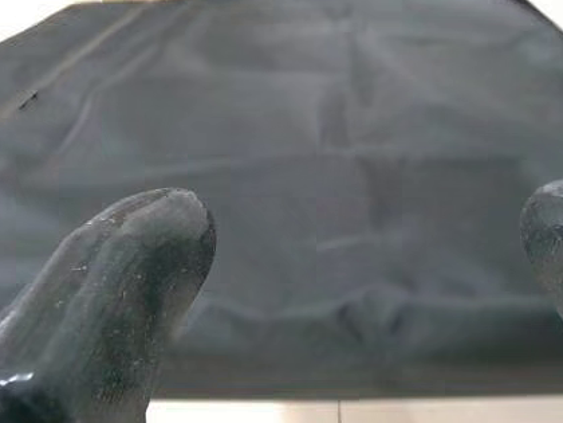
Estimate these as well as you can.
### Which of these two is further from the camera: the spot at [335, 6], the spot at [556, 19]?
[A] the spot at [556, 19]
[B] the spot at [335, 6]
[B] the spot at [335, 6]

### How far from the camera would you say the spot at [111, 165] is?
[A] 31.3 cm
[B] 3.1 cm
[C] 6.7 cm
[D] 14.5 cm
[A] 31.3 cm

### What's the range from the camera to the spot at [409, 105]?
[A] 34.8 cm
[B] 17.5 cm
[A] 34.8 cm

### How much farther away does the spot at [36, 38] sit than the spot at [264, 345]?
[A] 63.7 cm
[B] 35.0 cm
[B] 35.0 cm

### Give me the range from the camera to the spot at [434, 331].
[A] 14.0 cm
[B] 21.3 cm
[B] 21.3 cm

